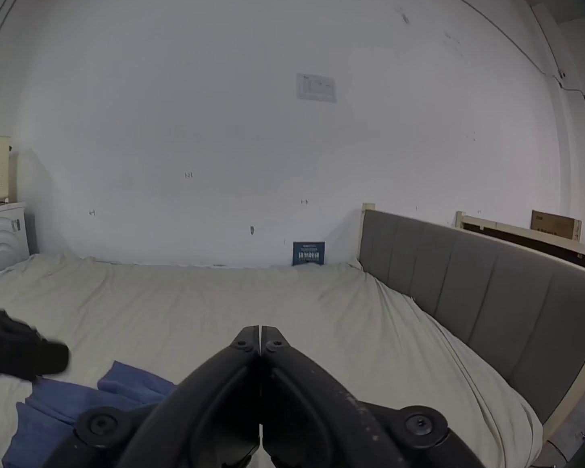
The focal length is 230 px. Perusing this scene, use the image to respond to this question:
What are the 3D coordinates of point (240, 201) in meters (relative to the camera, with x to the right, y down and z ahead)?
(-0.267, -0.170, 1.149)

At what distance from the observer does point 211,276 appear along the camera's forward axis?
967mm

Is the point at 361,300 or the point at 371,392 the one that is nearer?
the point at 371,392

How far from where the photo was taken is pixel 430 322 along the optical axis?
1.874ft

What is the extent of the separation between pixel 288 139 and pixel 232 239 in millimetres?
602

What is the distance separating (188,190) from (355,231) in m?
0.946

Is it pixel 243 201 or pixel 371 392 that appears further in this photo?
pixel 243 201

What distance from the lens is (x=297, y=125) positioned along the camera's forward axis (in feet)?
3.691

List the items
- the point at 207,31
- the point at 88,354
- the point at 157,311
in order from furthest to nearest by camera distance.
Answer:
the point at 207,31
the point at 157,311
the point at 88,354

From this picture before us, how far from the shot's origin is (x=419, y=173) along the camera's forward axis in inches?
51.21

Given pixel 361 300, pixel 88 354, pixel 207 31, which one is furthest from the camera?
pixel 207 31

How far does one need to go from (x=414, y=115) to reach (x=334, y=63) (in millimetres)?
599

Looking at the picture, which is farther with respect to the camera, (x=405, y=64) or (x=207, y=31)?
(x=405, y=64)

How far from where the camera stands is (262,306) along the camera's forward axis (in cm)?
73.0

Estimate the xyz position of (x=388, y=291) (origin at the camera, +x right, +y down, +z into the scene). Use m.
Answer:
(0.366, 0.215, 0.807)

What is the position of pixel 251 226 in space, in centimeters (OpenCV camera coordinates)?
(-21.1, -3.9, 118.4)

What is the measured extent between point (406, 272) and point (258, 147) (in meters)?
0.895

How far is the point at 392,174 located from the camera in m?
1.270

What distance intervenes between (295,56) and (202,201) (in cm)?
97.1

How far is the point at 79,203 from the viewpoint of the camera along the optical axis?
964 mm

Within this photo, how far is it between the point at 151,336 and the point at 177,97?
1.143 metres

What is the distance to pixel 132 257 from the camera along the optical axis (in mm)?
1089

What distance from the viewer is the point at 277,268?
44.85 inches
